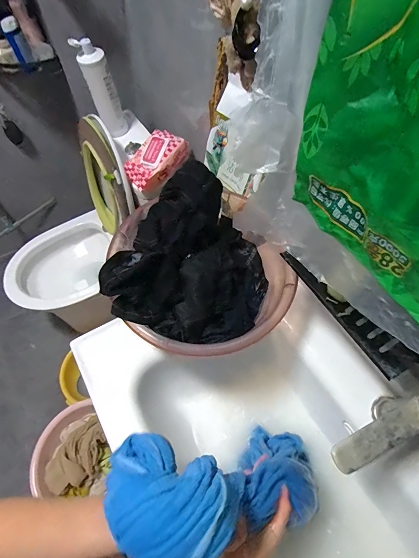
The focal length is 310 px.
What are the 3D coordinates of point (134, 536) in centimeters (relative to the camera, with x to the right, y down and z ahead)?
(-6.8, 23.4, 28.2)

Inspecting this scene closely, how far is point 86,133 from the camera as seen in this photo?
3.053ft

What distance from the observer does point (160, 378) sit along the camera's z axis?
0.61m

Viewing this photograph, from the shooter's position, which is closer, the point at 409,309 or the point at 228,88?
the point at 409,309

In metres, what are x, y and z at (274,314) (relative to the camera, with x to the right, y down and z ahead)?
(0.107, 0.060, 0.514)

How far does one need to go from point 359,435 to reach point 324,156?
0.36 metres

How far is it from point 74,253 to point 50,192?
46.3 centimetres

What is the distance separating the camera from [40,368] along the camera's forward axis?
1.35m

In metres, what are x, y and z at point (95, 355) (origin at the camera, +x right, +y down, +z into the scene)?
(-0.216, 0.145, 0.589)

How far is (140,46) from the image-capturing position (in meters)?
1.02

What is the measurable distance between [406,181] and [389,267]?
0.09 meters

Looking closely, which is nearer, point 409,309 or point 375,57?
point 375,57

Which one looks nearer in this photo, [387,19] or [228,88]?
[387,19]

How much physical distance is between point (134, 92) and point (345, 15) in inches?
44.19

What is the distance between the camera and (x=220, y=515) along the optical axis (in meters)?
0.30

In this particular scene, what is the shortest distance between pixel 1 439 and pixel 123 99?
135.9 centimetres

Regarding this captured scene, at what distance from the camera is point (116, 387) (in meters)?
0.57

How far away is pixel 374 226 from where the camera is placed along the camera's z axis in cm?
28.0

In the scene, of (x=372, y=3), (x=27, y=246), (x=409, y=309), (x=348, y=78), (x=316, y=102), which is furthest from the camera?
(x=27, y=246)

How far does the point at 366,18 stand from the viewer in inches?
8.34

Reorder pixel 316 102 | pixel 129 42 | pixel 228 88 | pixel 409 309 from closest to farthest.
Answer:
pixel 316 102
pixel 409 309
pixel 228 88
pixel 129 42

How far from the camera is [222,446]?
0.65 m

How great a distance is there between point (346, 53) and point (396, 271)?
18.6 cm
